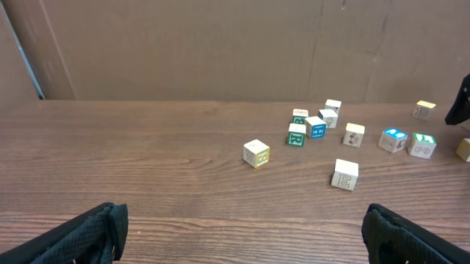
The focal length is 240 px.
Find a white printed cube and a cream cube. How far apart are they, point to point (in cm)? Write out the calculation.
White printed cube: at (346, 168), depth: about 33.6 cm
Cream cube: at (327, 114), depth: about 49.0 cm
Offset in the image plane: about 9.4 cm
Depth offset = 49.0 - 33.6 = 15.4 cm
Straight-line distance = sqrt(offset in the image plane^2 + depth offset^2) = sqrt(9.4^2 + 15.4^2) = 18.0 cm
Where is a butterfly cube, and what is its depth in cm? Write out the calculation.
Location: (392, 142)
Opposite edges: (388, 151), (397, 129)
Apparent span = sqrt((397 - 388)^2 + (151 - 129)^2) = 24 px
Physical span: about 4.2 cm
Distance = focal length * physical span / apparent span = 240 * 4.2 / 24 = 42.0 cm
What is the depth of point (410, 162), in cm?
39.6
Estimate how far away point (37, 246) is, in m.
0.061
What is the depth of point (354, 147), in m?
0.436
